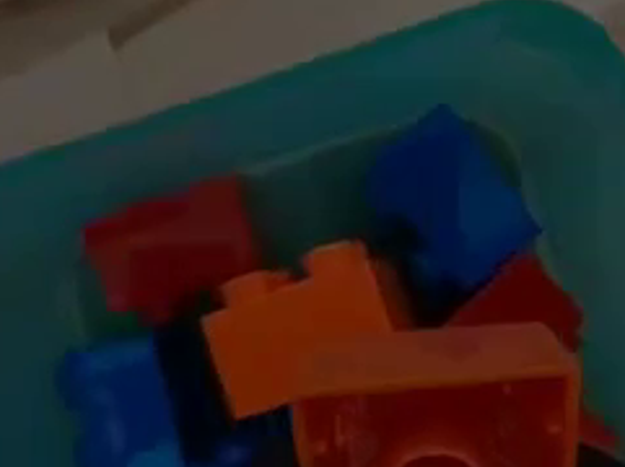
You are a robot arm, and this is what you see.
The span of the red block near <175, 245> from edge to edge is 2 cm.
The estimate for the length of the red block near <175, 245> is 3 cm.
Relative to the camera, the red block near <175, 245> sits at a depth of 16 cm.
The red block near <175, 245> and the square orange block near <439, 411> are 9 cm apart.
